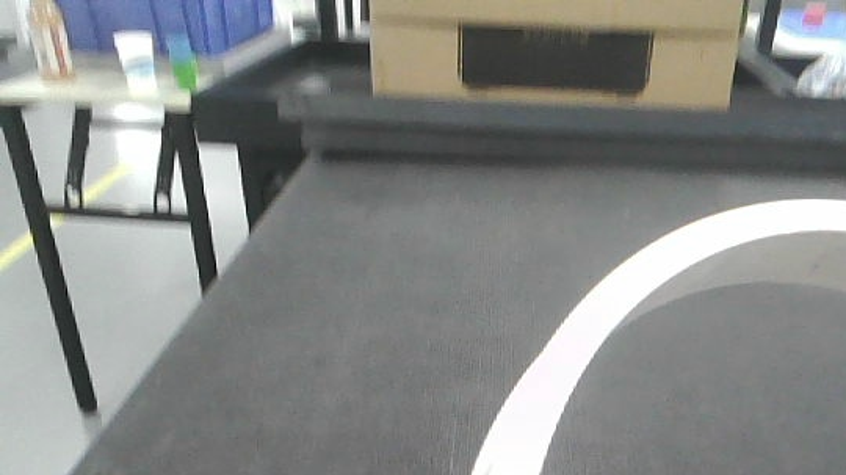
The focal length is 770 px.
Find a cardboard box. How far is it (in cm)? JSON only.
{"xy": [646, 54], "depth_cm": 98.0}
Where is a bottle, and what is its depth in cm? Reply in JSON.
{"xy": [50, 39], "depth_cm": 145.1}
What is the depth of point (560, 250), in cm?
79.9
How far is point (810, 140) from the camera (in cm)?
99.9
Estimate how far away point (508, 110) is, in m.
0.989
